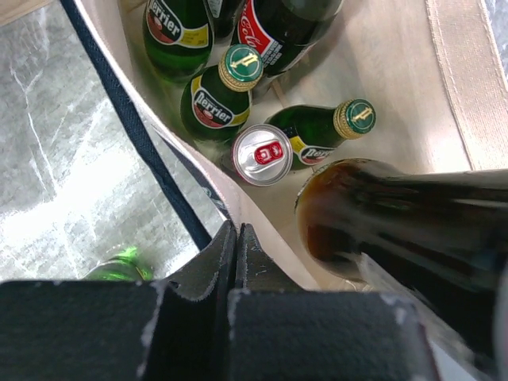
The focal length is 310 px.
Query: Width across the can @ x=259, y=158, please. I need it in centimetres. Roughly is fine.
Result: Just about 5 cm.
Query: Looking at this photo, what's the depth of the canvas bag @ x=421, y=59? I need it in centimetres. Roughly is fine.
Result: The canvas bag @ x=421, y=59 sits about 20 cm away.
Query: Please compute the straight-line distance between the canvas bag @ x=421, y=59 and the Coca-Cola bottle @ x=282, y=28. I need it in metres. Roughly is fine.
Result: ~0.09 m
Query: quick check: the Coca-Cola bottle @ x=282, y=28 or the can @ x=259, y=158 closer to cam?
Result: The Coca-Cola bottle is the nearer one.
